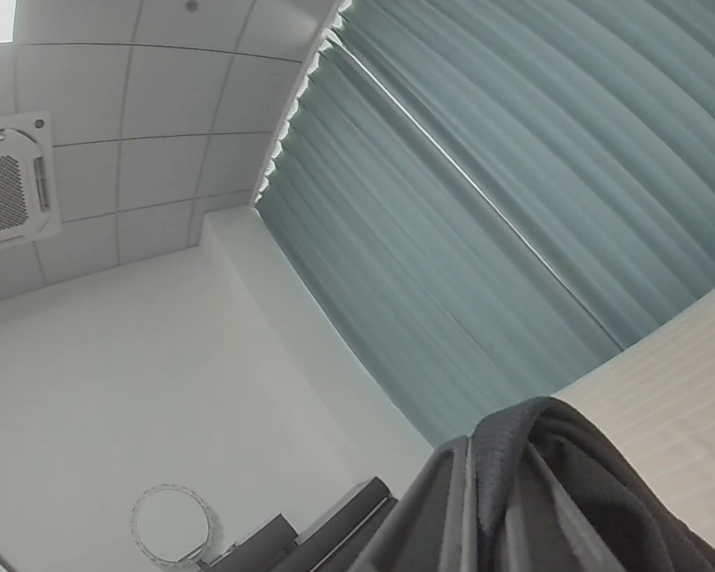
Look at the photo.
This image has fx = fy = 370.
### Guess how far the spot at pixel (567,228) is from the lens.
Approximately 148.2 centimeters

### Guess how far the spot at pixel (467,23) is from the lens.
Approximately 151.0 centimeters

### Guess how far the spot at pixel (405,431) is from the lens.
Approximately 265.9 centimeters

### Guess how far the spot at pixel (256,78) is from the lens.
Approximately 227.3 centimeters

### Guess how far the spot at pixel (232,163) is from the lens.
Approximately 283.1 centimeters

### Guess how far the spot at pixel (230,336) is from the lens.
Approximately 293.8 centimeters

